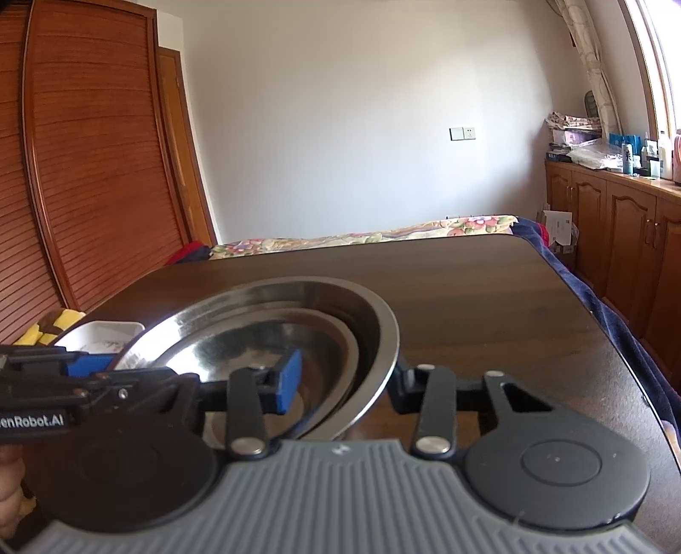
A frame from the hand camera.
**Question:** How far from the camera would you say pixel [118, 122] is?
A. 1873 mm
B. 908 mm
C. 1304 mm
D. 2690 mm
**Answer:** B

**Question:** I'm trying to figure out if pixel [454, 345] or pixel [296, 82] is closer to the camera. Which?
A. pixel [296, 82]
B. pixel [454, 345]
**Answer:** B

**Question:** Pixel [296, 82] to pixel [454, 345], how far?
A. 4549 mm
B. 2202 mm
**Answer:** B

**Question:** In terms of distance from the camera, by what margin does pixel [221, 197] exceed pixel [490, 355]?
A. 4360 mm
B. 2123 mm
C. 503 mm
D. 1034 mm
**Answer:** B

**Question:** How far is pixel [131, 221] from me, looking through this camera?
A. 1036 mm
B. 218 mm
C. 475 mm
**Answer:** A

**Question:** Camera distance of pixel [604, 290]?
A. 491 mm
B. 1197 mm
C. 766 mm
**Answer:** B

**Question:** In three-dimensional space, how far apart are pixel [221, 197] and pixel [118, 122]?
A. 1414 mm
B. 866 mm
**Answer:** A

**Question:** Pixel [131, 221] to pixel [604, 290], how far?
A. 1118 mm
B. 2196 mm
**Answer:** B

